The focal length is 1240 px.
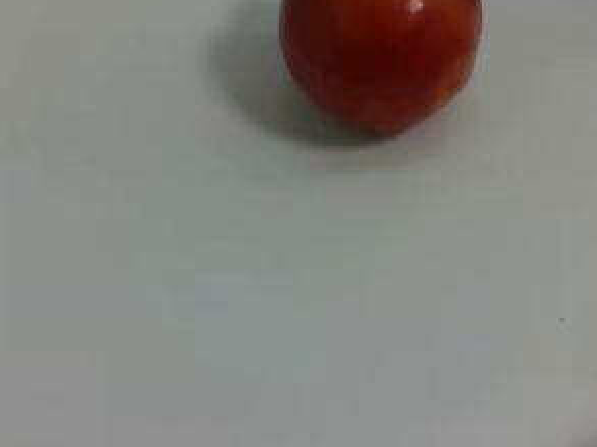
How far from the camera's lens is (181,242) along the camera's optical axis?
432mm

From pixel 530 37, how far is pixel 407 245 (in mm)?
118

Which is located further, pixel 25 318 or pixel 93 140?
pixel 93 140

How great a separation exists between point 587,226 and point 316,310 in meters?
0.101

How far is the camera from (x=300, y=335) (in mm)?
407

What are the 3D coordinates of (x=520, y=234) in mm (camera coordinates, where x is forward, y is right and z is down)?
(432, 77, 4)

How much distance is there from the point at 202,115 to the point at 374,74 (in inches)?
2.98

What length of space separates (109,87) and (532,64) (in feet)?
0.540

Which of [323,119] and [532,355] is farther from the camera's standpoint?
[323,119]

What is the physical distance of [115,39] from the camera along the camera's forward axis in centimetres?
49.7

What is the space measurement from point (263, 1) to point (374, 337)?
170 mm

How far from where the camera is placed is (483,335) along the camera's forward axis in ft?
1.332

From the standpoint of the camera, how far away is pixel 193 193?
0.445 m

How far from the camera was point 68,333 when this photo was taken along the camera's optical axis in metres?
0.409

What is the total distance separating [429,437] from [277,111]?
0.483ft

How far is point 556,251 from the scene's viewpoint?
0.427m

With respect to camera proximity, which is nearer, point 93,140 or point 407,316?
point 407,316

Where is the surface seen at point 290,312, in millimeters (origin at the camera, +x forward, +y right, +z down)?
(413, -3, 29)

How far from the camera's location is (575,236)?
431 mm

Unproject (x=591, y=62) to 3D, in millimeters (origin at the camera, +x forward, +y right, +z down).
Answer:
(485, 115, -63)

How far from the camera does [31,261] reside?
0.427m
